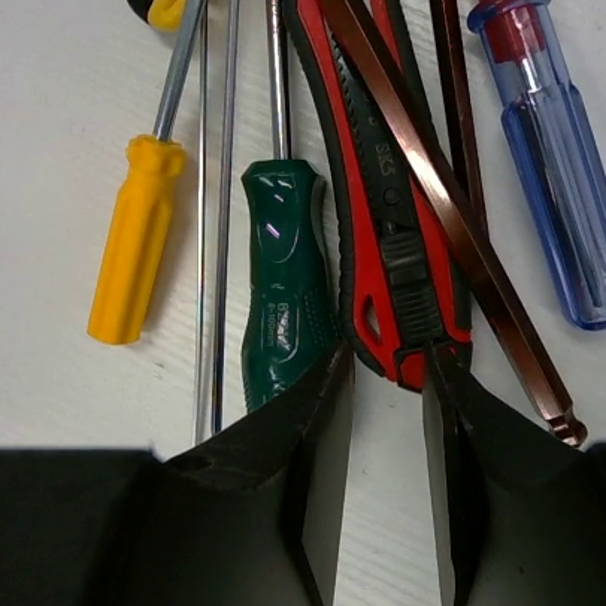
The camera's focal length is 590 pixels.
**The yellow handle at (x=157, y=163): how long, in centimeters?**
roughly 6.6cm

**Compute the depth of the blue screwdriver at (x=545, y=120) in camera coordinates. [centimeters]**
roughly 16.0cm

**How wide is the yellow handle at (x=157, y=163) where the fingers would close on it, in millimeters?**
roughly 15mm

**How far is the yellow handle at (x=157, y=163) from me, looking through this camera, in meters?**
roughly 0.170m

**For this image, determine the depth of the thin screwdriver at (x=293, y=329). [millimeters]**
roughly 170mm

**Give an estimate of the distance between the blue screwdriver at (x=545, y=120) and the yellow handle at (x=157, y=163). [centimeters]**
roughly 11.1cm

